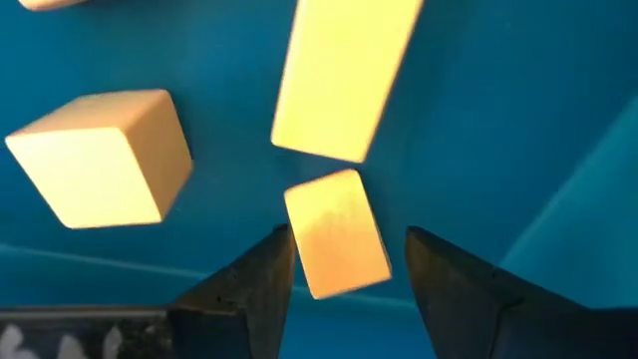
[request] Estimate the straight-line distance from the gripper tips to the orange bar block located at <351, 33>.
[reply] 6.4 cm.
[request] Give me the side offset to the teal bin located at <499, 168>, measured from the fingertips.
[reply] 6.2 cm right.
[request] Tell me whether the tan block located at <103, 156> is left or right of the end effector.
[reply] Left.
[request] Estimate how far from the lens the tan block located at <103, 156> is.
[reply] 8.6 cm.
